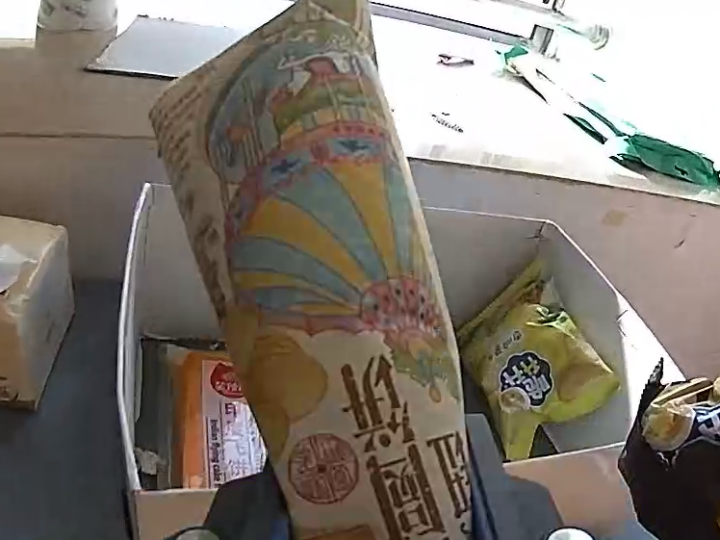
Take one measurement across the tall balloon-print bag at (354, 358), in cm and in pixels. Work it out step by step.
True size: about 3.7 cm
Opposite edges: (242, 387), (453, 333)
Size in pixels = sqrt((453 - 242)^2 + (387 - 333)^2) = 218 px
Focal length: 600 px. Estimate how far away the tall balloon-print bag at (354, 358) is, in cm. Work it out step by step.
Distance = focal length * true size / size in pixels = 600 * 3.7 / 218 = 10.2 cm
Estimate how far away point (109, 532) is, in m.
0.266
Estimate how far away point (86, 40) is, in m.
0.504
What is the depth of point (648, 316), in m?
0.710
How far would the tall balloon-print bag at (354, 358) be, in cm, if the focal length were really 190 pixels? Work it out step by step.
Distance = focal length * true size / size in pixels = 190 * 3.7 / 218 = 3.2 cm
